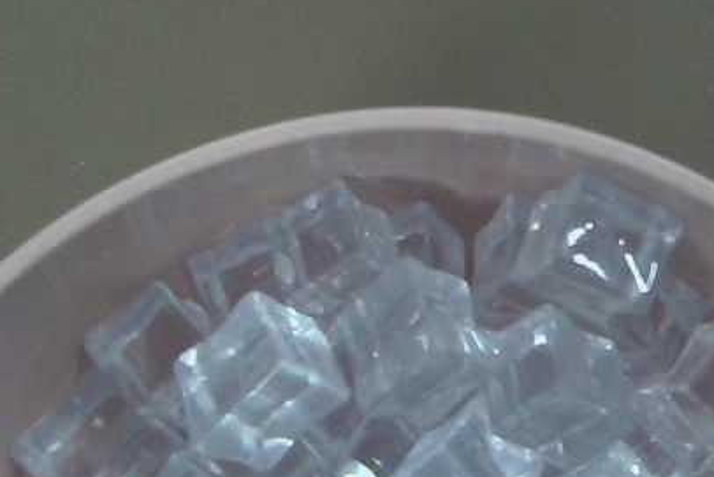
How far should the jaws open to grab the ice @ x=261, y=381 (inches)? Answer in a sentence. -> The true width of the ice @ x=261, y=381 is 1.4 in.
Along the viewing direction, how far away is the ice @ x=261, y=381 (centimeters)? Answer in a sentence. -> The estimated depth of the ice @ x=261, y=381 from the camera is 16.2 cm.
